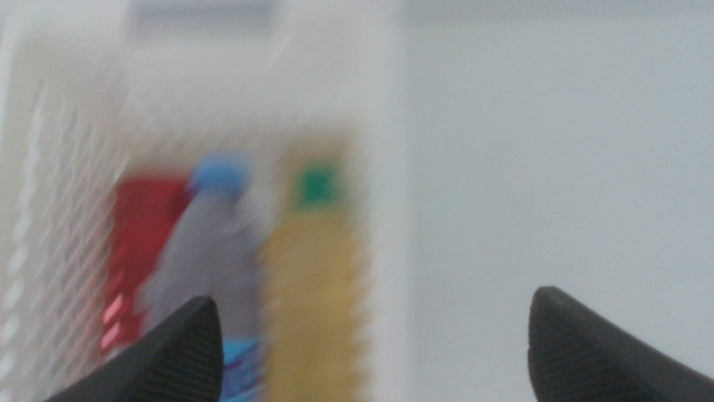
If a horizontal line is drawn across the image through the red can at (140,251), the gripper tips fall below it.
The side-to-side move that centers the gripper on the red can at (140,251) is 14.0 cm to the left.
